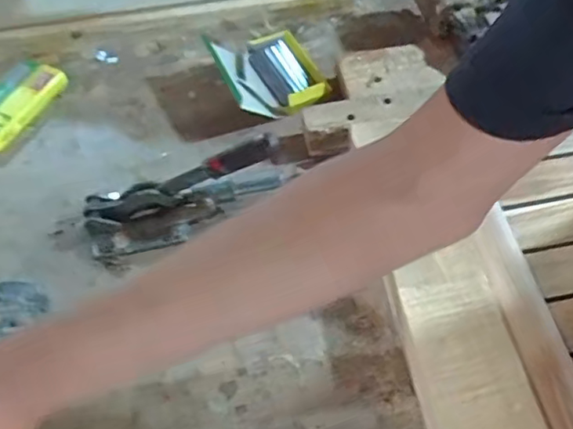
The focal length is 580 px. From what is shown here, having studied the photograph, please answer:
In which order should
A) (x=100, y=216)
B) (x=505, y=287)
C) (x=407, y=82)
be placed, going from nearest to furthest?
(x=505, y=287) → (x=100, y=216) → (x=407, y=82)

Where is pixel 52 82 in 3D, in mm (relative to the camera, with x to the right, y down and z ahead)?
(-265, -152, 701)

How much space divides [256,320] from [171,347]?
0.051m

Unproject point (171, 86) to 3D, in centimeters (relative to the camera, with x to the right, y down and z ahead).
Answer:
(-13.6, -15.3, 71.4)

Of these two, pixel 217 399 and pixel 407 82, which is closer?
pixel 217 399

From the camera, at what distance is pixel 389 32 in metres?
0.751

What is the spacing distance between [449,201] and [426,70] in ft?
1.221

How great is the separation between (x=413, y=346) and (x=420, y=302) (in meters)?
0.038

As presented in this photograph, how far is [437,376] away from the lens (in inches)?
16.85

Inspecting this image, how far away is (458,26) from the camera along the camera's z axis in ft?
2.115

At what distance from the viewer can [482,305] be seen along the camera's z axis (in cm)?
46.4

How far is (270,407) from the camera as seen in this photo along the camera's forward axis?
0.485 meters

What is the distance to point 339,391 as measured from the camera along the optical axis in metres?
0.486

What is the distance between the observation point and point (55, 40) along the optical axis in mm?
734

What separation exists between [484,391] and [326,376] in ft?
0.444

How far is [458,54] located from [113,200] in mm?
404

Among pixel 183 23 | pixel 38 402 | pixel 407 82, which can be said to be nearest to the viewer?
pixel 38 402

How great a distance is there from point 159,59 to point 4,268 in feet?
0.995

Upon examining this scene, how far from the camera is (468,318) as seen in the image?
18.00 inches

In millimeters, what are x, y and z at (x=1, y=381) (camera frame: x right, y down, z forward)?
(-152, 90, 331)

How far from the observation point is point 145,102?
697 mm

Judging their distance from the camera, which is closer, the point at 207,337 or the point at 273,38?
the point at 207,337

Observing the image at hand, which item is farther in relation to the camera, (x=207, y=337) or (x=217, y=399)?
(x=217, y=399)
